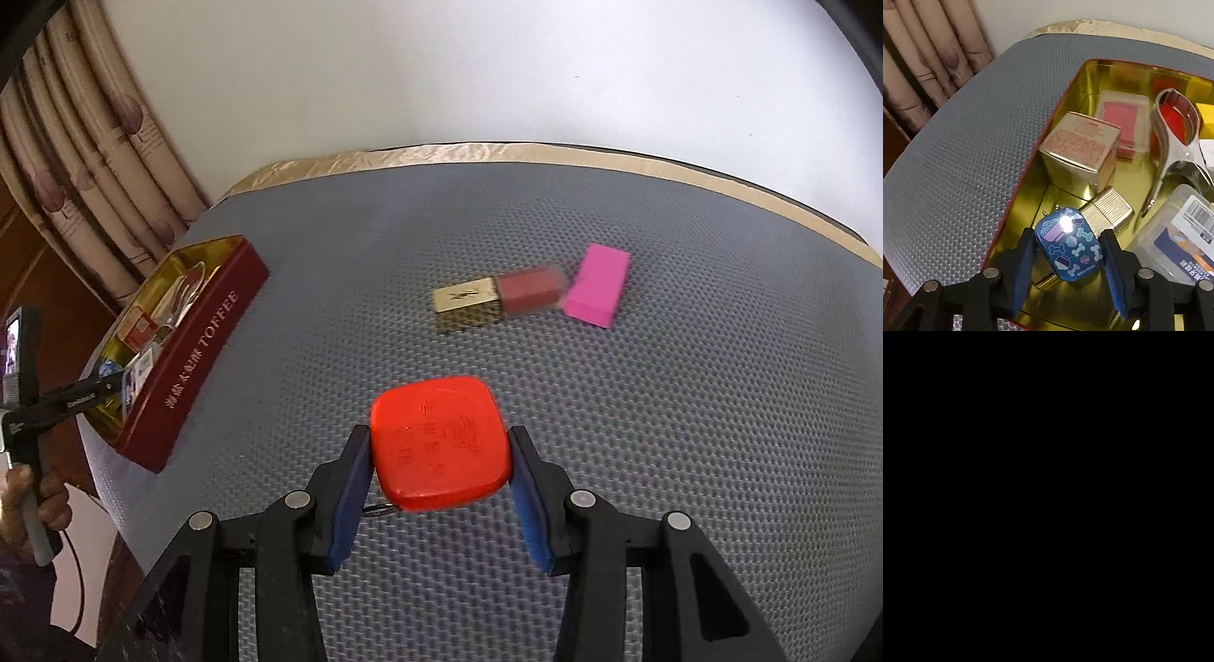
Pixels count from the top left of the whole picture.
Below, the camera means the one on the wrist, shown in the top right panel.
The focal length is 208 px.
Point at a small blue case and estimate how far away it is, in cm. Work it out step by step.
Position in the image: (1069, 245)
Edges: (1045, 256), (1092, 231)
Apparent span = √((1092 - 1045)² + (256 - 231)²) = 53 px
Actual span ≈ 2.9 cm
Depth = focal length × actual span / apparent span = 208 × 2.9 / 53 = 11.4 cm
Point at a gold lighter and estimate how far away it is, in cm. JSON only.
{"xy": [1107, 212], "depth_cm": 13.9}
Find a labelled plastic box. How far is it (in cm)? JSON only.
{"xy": [1198, 249], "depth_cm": 9.9}
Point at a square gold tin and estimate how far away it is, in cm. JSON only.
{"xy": [1082, 151], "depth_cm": 14.2}
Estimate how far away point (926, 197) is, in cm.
20.1
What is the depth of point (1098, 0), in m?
0.364
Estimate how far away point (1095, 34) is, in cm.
35.8
